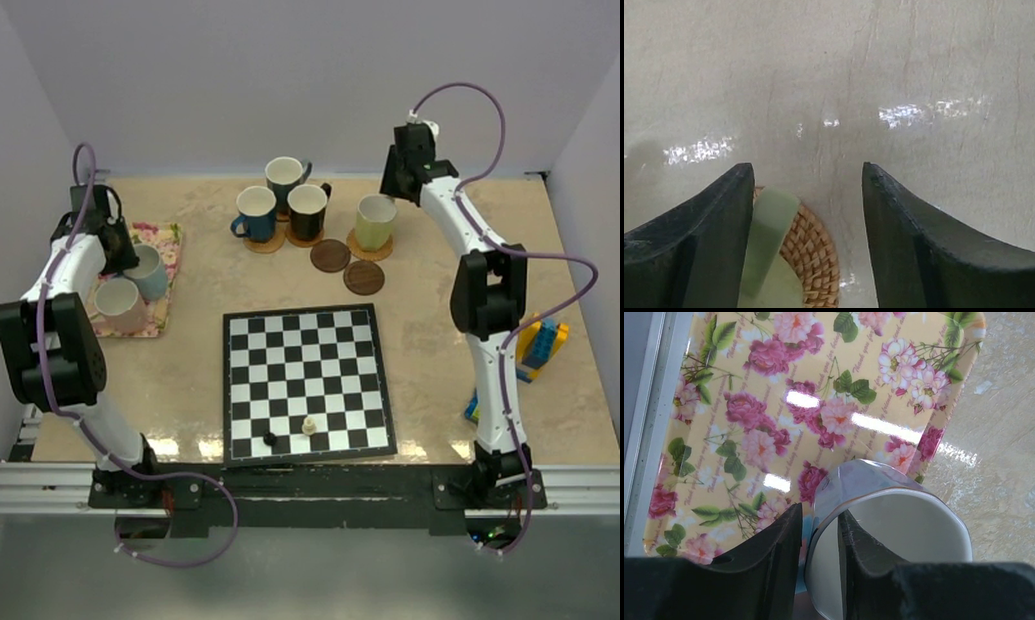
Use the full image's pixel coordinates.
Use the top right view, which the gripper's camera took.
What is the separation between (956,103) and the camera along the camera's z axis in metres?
0.238

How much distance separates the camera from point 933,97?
23.8cm

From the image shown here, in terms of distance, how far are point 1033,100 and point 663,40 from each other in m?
0.226

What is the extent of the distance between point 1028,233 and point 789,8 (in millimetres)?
194

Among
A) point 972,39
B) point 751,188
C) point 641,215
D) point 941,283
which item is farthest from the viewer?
point 641,215

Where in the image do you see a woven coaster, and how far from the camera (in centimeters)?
(821, 266), 24.7 centimeters

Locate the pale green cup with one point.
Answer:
(770, 256)

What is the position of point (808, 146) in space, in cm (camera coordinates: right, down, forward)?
(-1.3, -0.5, 24.5)

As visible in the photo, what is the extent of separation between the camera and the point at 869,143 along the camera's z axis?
24.3 cm

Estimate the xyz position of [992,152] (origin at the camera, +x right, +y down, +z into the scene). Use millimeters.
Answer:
(95, -2, 240)

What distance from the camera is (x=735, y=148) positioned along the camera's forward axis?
0.248 metres

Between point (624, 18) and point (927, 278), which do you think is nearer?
point (927, 278)

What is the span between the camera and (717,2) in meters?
0.239

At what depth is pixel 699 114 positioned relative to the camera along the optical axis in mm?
246

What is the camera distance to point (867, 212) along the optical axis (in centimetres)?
13.7

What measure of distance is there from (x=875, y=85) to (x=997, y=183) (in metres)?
0.092

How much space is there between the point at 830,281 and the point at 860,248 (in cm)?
2.7

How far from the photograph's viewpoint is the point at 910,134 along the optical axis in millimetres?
241
